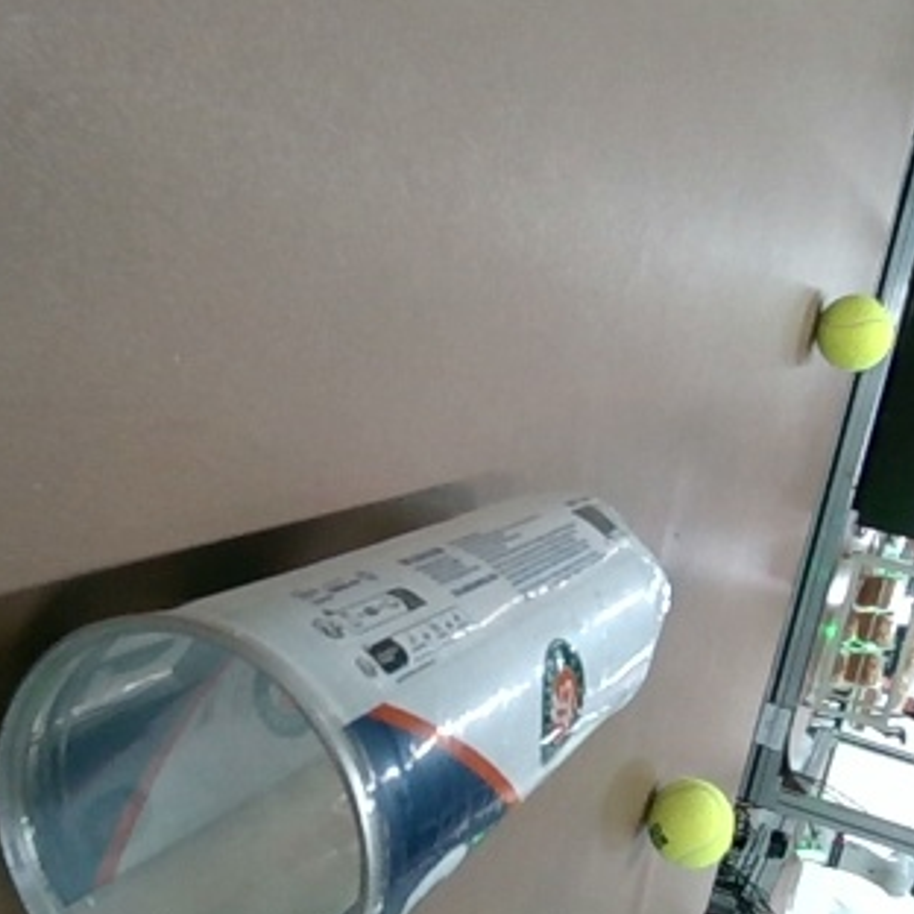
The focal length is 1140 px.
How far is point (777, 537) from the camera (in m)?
1.153
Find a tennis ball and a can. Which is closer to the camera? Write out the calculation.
Tennis ball: at (853, 335), depth ≈ 101.2 cm
Can: at (256, 768), depth ≈ 25.5 cm
Compare the depths: 25.5 < 101.2
Closer: can
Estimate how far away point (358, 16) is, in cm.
24.1
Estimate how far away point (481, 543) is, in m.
0.282
